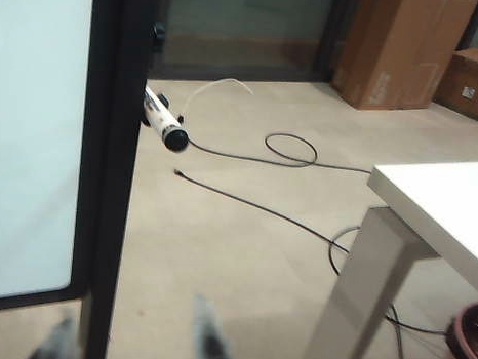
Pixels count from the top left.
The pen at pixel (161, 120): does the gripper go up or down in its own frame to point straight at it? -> down
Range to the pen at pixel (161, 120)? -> 29.3 centimeters
